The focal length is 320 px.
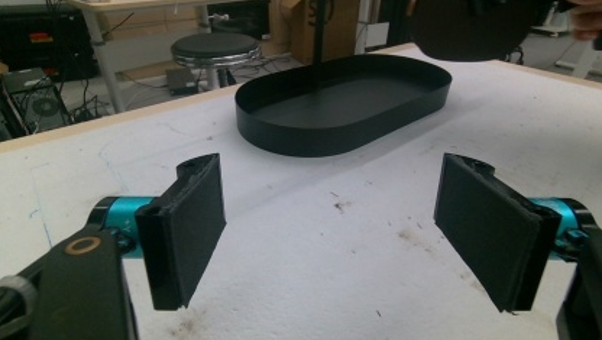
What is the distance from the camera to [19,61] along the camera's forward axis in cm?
204.4

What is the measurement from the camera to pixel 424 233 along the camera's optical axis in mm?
214

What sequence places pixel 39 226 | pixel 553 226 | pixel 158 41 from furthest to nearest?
pixel 158 41 > pixel 39 226 > pixel 553 226

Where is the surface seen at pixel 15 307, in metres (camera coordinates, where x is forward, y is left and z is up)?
(0.056, 0.051, -0.025)

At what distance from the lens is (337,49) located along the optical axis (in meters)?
2.650

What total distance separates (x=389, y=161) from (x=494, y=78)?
0.327 m

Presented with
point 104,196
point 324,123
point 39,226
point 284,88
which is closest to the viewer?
point 39,226

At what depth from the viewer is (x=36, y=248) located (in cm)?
20.0

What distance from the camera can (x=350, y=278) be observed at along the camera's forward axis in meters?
0.184

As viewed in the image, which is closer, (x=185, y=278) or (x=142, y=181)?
(x=185, y=278)

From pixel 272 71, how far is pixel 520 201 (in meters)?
2.548

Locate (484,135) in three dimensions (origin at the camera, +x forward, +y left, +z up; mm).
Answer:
(332, -195, 37)

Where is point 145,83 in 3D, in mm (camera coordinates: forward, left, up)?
(2217, 1099, 613)

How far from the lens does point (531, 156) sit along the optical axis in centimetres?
29.8

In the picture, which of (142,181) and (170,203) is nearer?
(170,203)

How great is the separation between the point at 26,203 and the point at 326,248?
22.5 centimetres

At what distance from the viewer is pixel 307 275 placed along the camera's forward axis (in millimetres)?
185

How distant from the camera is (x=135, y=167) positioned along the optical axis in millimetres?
274

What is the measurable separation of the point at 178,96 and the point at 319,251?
6.836 feet

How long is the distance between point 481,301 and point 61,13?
2.680 meters

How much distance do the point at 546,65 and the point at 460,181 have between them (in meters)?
3.412

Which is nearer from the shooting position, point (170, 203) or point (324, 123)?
point (170, 203)

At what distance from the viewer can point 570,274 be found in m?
0.188
